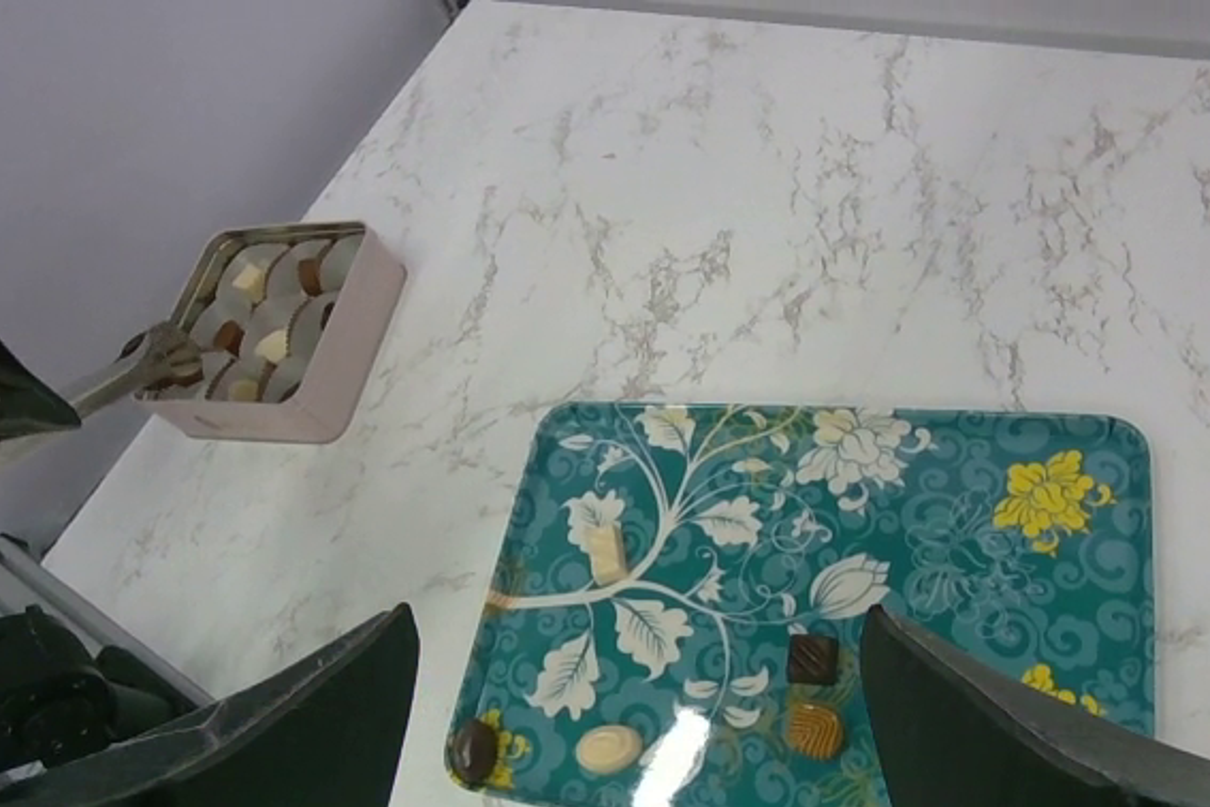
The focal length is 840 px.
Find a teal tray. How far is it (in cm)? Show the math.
Position in the image: (969, 620)
Opposite edges: (476, 632), (1152, 653)
Apparent span = √((1152 - 476)² + (653 - 632)²) = 676 px
Actual span ≈ 38.2 cm
Distance = focal length × actual span / apparent span = 840 × 38.2 / 676 = 47.5 cm
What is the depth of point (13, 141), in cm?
65.3
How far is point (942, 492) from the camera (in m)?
0.487
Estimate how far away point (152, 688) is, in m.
0.596
